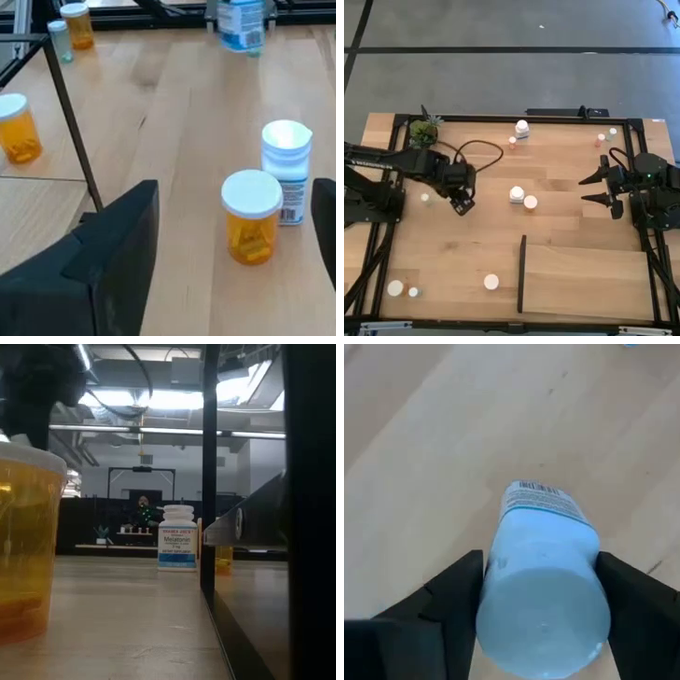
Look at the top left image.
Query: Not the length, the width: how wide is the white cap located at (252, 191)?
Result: About 44 millimetres across.
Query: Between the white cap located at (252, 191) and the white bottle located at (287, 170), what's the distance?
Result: Approximately 39 millimetres.
